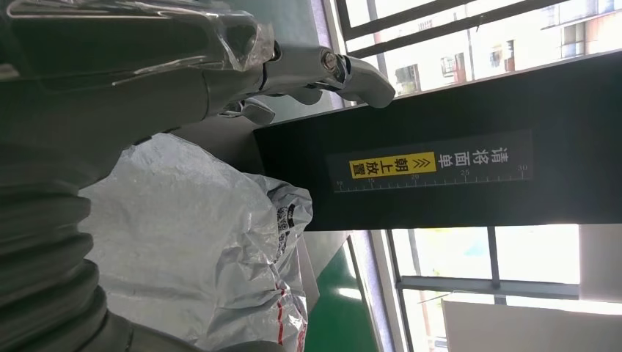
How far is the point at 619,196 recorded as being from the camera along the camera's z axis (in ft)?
0.857

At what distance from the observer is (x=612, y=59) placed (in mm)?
234

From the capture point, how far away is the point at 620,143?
249 millimetres
